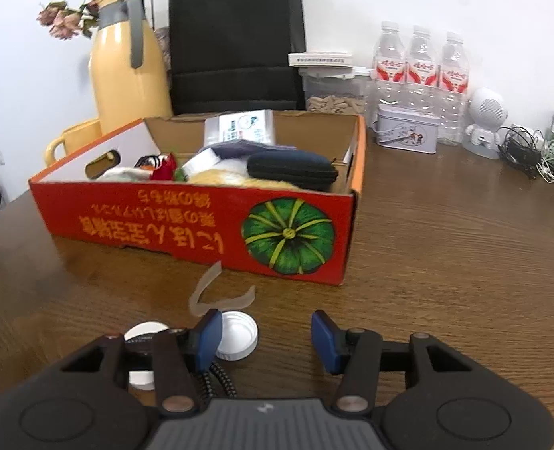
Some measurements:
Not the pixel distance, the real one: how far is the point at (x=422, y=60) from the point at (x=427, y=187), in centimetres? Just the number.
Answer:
28.8
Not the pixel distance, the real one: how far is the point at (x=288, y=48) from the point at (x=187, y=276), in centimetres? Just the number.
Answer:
40.6
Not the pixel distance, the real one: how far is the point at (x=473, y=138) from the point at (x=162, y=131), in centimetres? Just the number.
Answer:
55.9
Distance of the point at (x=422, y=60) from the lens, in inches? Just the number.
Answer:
17.1
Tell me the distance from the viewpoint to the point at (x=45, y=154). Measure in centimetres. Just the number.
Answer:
41.7
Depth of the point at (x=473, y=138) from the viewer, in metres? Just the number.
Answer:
0.467
